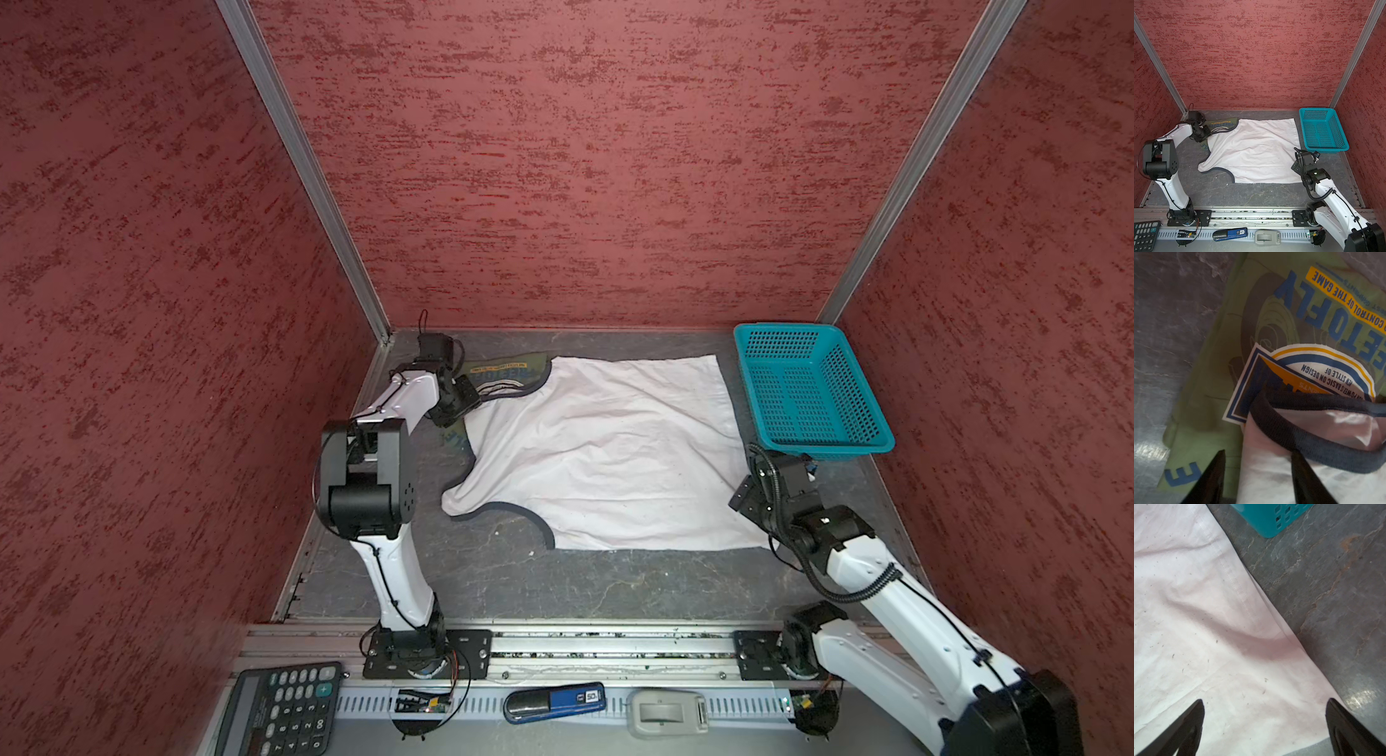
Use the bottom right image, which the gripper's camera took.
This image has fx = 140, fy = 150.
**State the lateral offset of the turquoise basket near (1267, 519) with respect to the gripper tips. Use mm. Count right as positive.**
6

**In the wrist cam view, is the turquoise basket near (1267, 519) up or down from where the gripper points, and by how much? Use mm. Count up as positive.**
112

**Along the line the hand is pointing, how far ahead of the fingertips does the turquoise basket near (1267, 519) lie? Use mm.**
100

